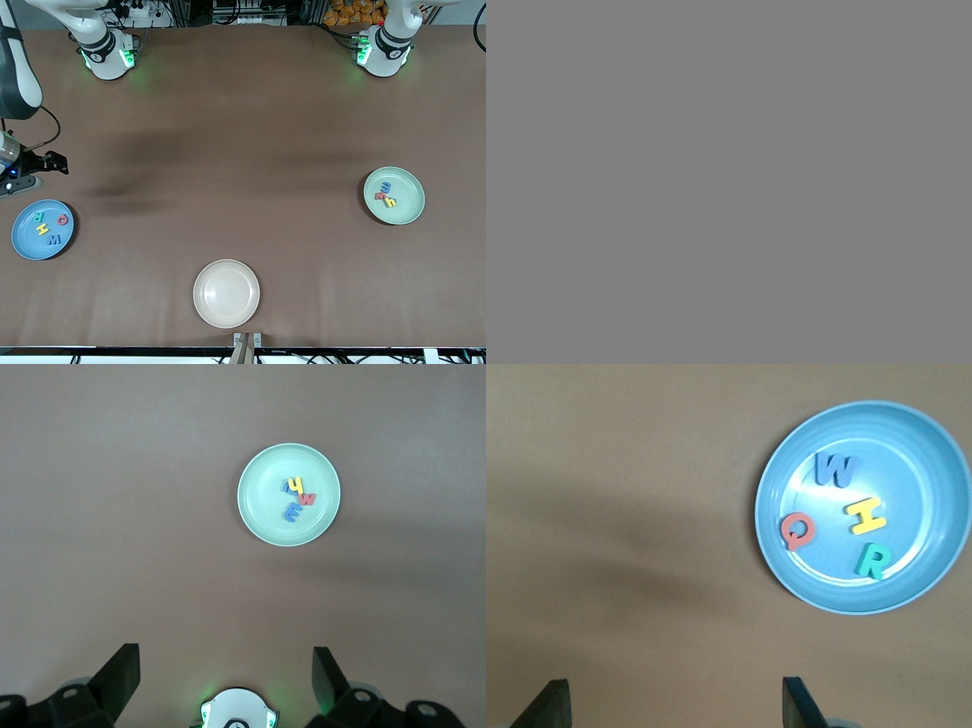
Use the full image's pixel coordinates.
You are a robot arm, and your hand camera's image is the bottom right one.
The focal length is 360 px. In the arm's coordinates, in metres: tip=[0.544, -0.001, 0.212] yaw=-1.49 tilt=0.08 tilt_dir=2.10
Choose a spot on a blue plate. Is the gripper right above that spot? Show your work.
Blue plate: pixel (927, 466)
Where the gripper would land: (702, 577)
Offset right in the image: about 0.215 m
Offset up in the image: about 0.109 m
Image right, in the arm's axes = (cos(yaw), sin(yaw)) = (cos(-1.49), sin(-1.49)) = (0.081, -0.997)
Image up, in the arm's axes = (-sin(yaw), cos(yaw)) = (0.997, 0.081)
Move = offset right * image right + offset up * image up = 0.215 * (0.081, -0.997) + 0.109 * (0.997, 0.081) = (0.126, -0.206) m
Goal = tip + move = (0.544, -0.001) + (0.126, -0.206) = (0.670, -0.207) m
Length of the move = sqrt(0.126^2 + (-0.206)^2) = 0.241 m
Lined up (within 0.02 m)? 0.241 >= 0.02, so no
